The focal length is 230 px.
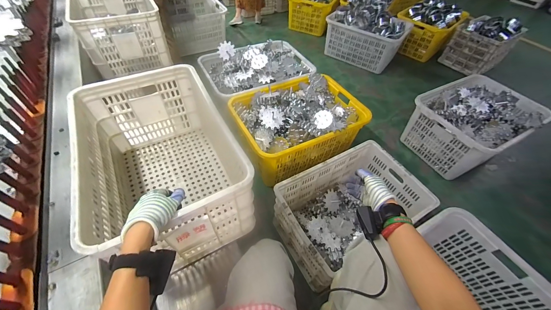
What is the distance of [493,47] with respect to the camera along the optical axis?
1835mm

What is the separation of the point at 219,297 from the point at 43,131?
69.1 cm

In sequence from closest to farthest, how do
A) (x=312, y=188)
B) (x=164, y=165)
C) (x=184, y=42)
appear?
(x=164, y=165)
(x=312, y=188)
(x=184, y=42)

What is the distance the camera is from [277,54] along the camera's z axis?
176.4cm

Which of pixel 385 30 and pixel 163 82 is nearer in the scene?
pixel 163 82

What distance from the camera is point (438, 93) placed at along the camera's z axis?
155.7 cm

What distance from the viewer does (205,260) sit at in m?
0.660

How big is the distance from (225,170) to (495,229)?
1.561 metres

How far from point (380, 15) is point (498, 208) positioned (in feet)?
5.852

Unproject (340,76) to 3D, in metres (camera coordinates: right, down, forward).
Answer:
(0.682, -0.824, 2.452)

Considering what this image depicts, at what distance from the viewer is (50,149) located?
25.47 inches

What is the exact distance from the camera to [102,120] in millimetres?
759

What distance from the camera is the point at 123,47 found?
1056 mm

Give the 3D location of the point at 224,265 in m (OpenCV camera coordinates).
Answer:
(-0.144, 0.313, 0.659)

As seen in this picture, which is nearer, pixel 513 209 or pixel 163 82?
pixel 163 82

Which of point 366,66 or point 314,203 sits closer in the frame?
point 314,203

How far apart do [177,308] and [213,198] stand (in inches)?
13.16

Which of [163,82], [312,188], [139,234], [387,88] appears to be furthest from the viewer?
[387,88]

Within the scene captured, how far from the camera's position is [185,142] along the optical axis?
3.017 feet

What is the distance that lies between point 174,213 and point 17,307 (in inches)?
11.84

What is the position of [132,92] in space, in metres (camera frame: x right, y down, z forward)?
(-0.669, -0.292, 1.086)

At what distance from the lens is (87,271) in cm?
46.5

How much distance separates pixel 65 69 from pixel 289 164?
110.8cm
